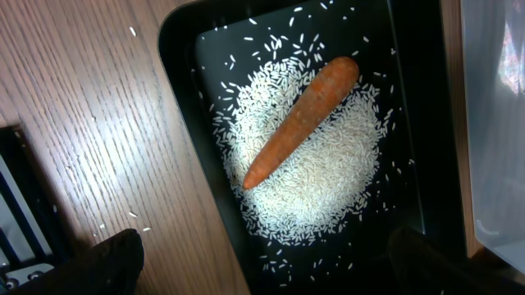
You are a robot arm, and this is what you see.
Sliding the black tray at (x=399, y=24) straight sideways out of the frame, which way is the longer trip, left or right?
Left
To keep a napkin apart from the black tray at (x=399, y=24), which side of the photo, left or right, should it be placed on?
Left
